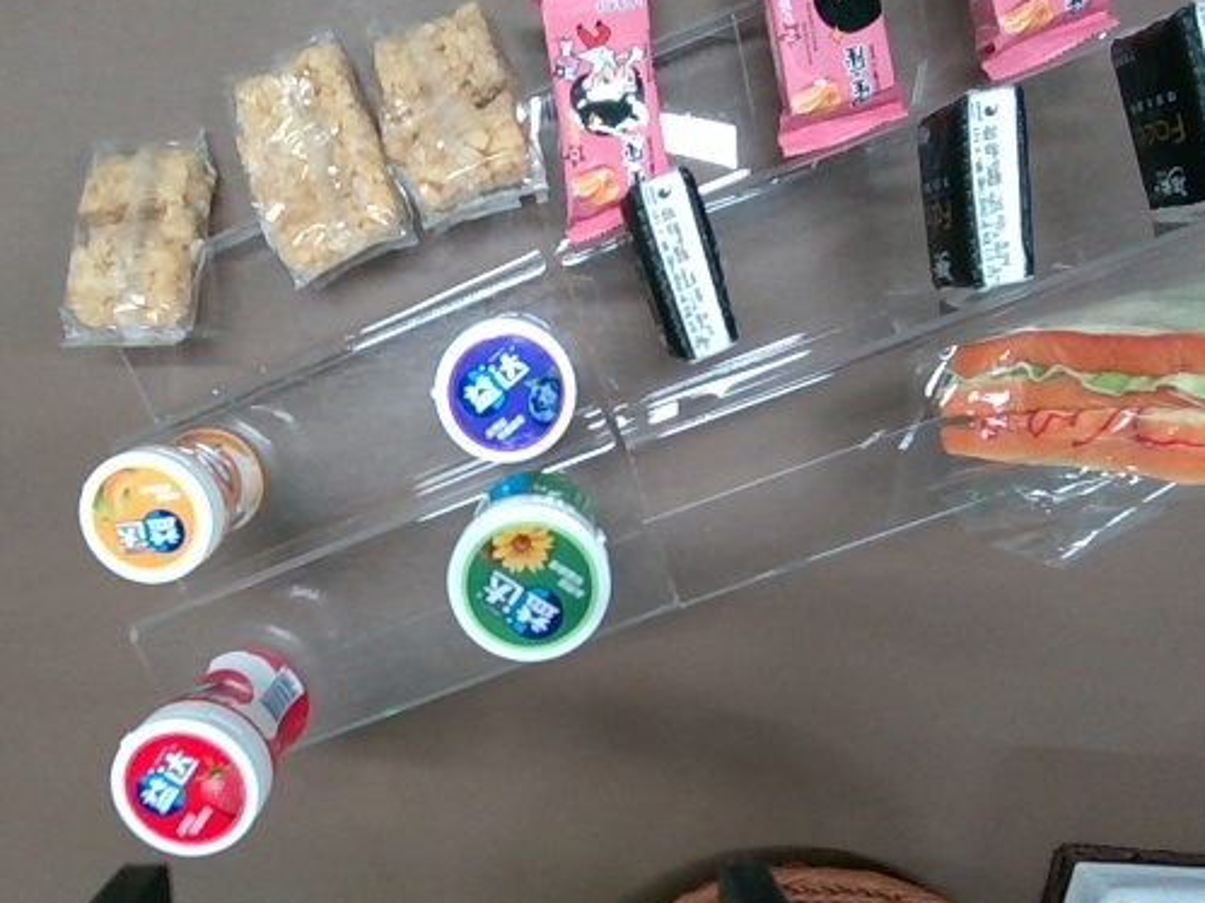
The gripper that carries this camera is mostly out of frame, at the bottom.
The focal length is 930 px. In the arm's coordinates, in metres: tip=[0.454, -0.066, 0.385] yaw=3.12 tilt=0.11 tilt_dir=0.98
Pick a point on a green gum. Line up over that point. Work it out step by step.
Green gum: at (527, 573)
Spot straight below the gripper: (515, 602)
Gap right in the picture ≈ 0.005 m
Gap up in the picture ≈ 0.010 m
Picture right, in the arm's axes = (cos(yaw), sin(yaw)) = (cos(3.12), sin(3.12)) = (-1.000, 0.022)
Picture up, in the arm's axes = (-sin(yaw), cos(yaw)) = (-0.022, -1.000)
Move = gap right · picture right + gap up · picture up = 0.005 · (-1.000, 0.022) + 0.010 · (-0.022, -1.000) = (-0.005, -0.010) m
Target = tip + move = (0.454, -0.066) + (-0.005, -0.010) = (0.449, -0.076) m
Length of the move = √((-0.005)² + (-0.010)²) = 0.011 m
Lined up before moving (within 0.02 m)? 0.011 < 0.02, so yes
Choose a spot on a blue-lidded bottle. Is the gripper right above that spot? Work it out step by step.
Blue-lidded bottle: at (503, 389)
Spot straight below the gripper: (515, 602)
Gap right in the picture ≈ -0.006 m
Gap up in the picture ≈ 0.068 m
Picture right, in the arm's axes = (cos(yaw), sin(yaw)) = (cos(3.12), sin(3.12)) = (-1.000, 0.022)
Picture up, in the arm's axes = (-sin(yaw), cos(yaw)) = (-0.022, -1.000)
Move = gap right · picture right + gap up · picture up = -0.006 · (-1.000, 0.022) + 0.068 · (-0.022, -1.000) = (0.005, -0.068) m
Target = tip + move = (0.454, -0.066) + (0.005, -0.068) = (0.459, -0.134) m
Length of the move = √(0.005² + (-0.068)²) = 0.068 m
Lined up (within 0.02 m)? 0.068 ≥ 0.02, so no
